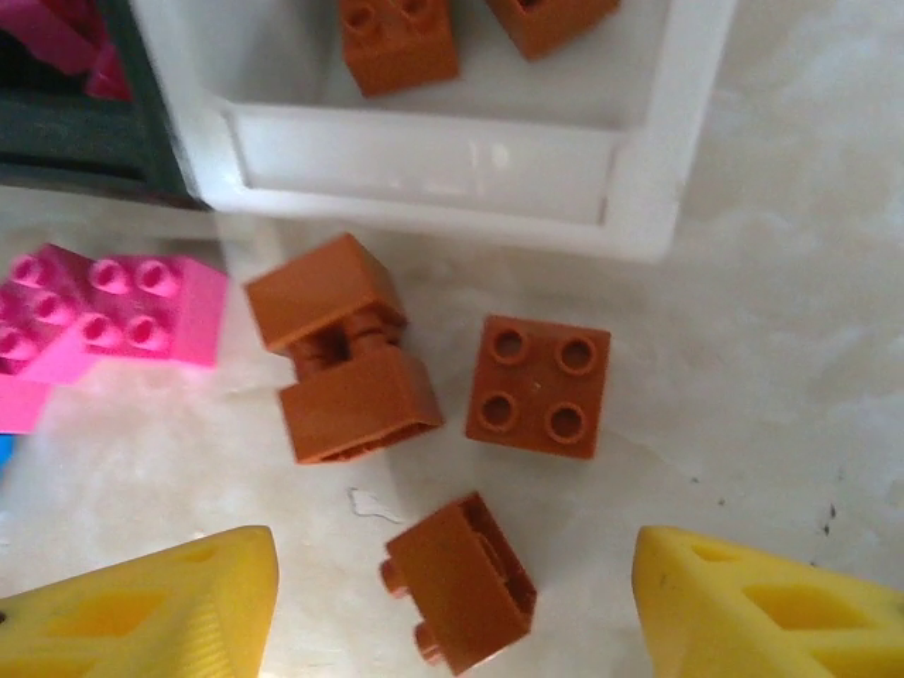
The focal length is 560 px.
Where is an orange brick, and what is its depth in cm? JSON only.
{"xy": [397, 41], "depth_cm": 15.6}
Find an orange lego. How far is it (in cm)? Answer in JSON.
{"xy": [456, 565], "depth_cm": 12.0}
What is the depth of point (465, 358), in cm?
16.0
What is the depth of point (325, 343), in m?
0.142
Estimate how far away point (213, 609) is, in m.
0.070
